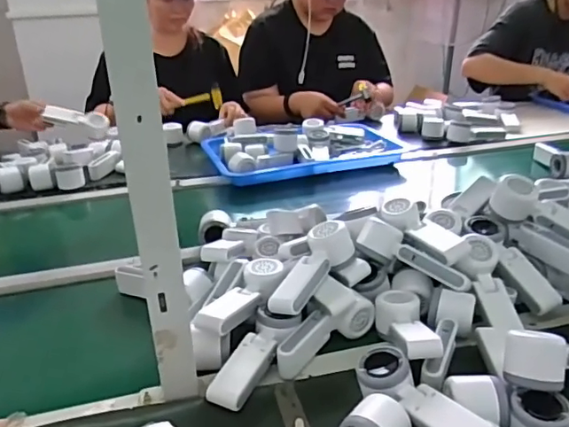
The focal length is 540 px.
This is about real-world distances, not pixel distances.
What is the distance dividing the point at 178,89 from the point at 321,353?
1282mm

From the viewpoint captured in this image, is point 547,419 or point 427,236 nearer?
point 547,419

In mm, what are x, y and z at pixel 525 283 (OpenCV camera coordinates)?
(331, 97, 746)

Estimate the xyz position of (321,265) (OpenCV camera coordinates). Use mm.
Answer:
(49, 69, 717)

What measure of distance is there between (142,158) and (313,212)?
48.8 centimetres

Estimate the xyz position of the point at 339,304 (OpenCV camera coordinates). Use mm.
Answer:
(70, 116, 689)

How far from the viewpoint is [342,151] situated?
1393 mm

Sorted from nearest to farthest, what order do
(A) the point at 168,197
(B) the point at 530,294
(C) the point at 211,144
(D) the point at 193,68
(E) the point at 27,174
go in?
(A) the point at 168,197 → (B) the point at 530,294 → (E) the point at 27,174 → (C) the point at 211,144 → (D) the point at 193,68

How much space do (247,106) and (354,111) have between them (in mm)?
395

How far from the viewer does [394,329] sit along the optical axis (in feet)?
2.177

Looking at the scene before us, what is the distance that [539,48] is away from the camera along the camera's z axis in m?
1.887

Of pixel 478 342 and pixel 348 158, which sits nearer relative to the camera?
pixel 478 342

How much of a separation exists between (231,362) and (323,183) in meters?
0.711

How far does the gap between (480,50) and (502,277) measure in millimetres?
1363

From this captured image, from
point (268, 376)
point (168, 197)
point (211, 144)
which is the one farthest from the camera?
point (211, 144)

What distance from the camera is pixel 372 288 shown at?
76.9cm

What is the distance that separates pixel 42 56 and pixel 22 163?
1.242 meters

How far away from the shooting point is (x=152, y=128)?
0.494 metres

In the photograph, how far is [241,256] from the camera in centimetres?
84.8

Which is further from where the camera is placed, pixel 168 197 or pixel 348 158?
pixel 348 158

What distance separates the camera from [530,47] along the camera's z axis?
6.153 feet

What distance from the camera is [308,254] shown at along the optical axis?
29.72 inches

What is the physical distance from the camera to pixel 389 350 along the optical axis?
1.985ft
